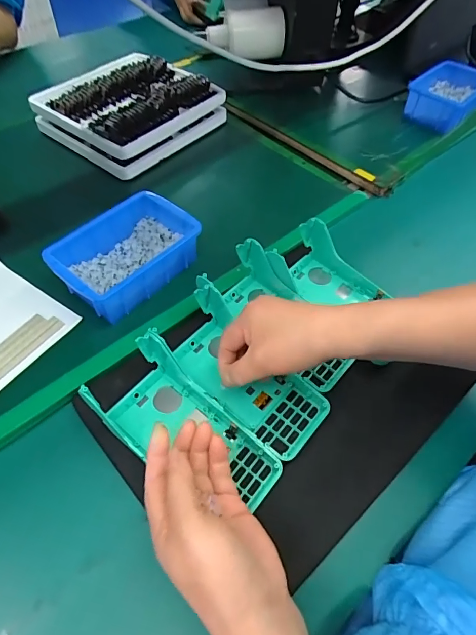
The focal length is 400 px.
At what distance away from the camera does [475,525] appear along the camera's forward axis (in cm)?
26.0

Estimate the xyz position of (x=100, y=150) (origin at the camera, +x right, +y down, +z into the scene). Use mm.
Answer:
(-190, -231, 555)

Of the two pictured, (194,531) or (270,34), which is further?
(270,34)

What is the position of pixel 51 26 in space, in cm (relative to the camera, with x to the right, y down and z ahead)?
(-68.0, -106.0, 146.2)

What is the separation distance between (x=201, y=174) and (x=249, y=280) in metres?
0.209

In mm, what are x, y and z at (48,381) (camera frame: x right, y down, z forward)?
(-186, 63, 395)

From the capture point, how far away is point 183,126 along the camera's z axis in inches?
23.64

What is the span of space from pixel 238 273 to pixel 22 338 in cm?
24.2

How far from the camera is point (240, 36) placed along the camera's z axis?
689 mm

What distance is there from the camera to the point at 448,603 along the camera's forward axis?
17.1 cm

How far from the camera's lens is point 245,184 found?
0.576 m

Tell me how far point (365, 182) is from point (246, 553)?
0.517 metres

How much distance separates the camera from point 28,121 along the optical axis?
64.9 centimetres

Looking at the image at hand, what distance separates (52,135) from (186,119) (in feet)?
0.683

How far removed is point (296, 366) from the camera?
31.5 centimetres

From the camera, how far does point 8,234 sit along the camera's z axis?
0.503 metres

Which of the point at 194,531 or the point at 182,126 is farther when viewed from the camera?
the point at 182,126

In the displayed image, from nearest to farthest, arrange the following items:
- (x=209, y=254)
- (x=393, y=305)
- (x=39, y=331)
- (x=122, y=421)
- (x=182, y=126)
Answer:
(x=393, y=305) → (x=122, y=421) → (x=39, y=331) → (x=209, y=254) → (x=182, y=126)

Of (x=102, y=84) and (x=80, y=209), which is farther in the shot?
(x=102, y=84)

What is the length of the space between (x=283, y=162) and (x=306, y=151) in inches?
2.20

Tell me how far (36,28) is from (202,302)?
1.601m

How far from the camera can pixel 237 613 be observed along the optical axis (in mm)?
222

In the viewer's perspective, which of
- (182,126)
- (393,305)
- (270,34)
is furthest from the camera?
(270,34)
